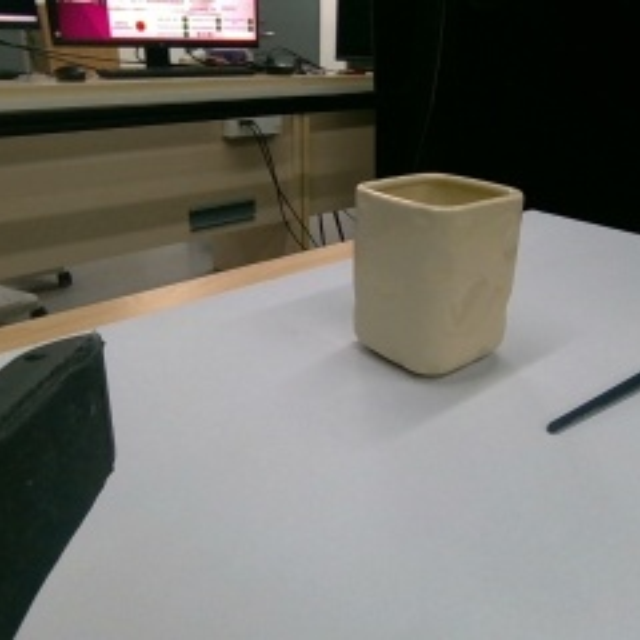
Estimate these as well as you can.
[request] camera fixed. does the monitor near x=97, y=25 move left or right to get centred horizontally?
[reply] right
[request] If the robot picked up the monitor, which horizontal direction would it need to carry it to reach the cup?
[reply] right
[request] Does the cup lie closer to the camera than the monitor, or farther from it?
[reply] closer
[request] Is the width of the cup shorter than 20 cm? Yes or no?
[reply] yes
